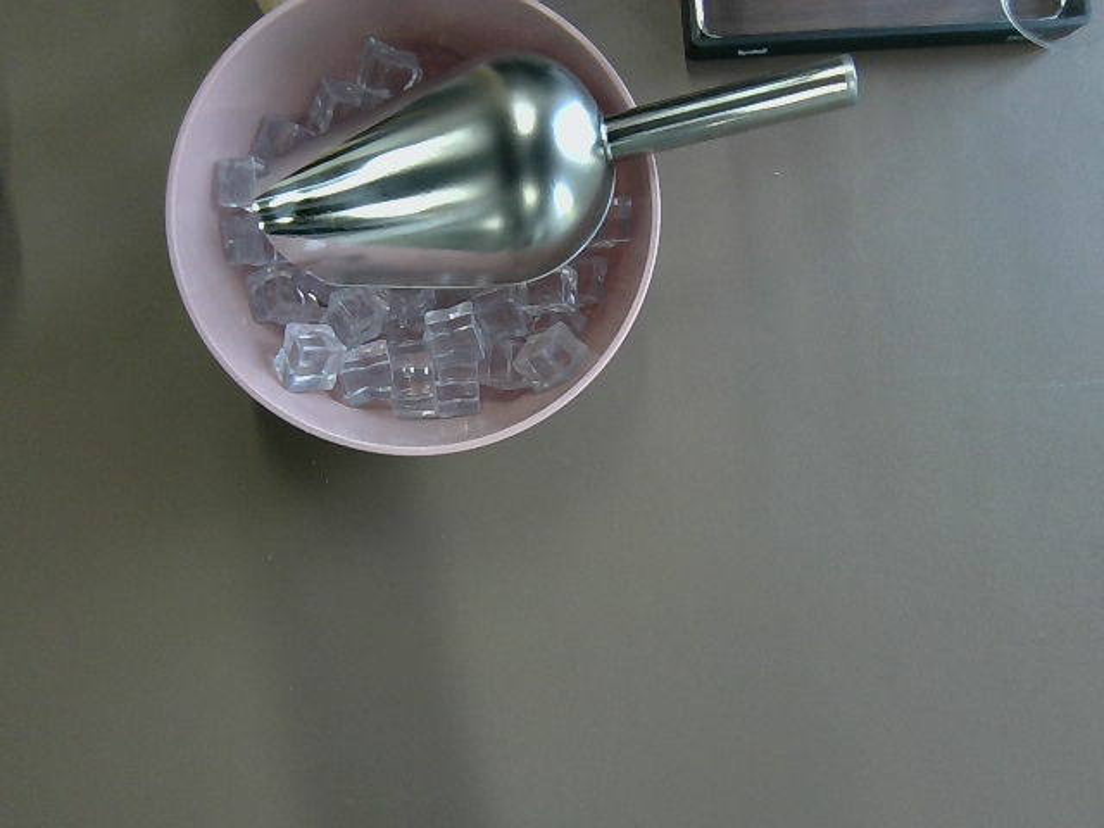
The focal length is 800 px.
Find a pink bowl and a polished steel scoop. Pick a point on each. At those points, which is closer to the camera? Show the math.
Pink bowl: pixel (307, 42), depth ≈ 34.5 cm
Polished steel scoop: pixel (480, 181), depth ≈ 31.1 cm
Compare the depths: 31.1 < 34.5
Closer to the camera: polished steel scoop
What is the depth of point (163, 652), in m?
0.408
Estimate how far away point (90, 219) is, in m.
0.412
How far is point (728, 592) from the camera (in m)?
0.419
